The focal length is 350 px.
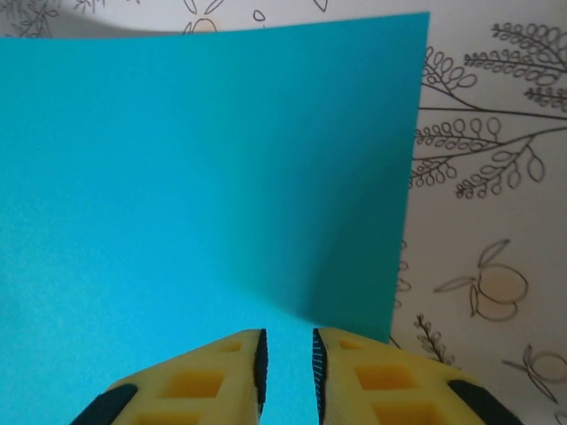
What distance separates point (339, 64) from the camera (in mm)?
81

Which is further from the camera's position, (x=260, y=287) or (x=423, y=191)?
(x=260, y=287)

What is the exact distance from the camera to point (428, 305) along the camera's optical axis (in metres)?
0.084

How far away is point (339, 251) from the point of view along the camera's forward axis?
92mm

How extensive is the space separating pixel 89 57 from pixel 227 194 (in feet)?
0.237

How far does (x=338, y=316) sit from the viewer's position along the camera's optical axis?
96mm

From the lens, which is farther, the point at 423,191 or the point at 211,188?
the point at 211,188

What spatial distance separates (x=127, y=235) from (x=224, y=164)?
5.4cm

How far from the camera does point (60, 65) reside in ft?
0.419

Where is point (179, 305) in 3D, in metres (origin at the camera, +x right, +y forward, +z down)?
(-0.038, 0.124, 0.034)

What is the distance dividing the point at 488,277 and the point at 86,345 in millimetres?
164

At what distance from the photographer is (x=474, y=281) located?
7.8 centimetres

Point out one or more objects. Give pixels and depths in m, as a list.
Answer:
- sheet (204, 159): 0.106 m

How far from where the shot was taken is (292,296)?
10.2 cm

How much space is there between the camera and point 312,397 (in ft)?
0.353

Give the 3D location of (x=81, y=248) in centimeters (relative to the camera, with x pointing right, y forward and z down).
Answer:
(-8.6, 14.3, 1.5)

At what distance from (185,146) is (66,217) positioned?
0.075m

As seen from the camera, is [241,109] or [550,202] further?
[241,109]
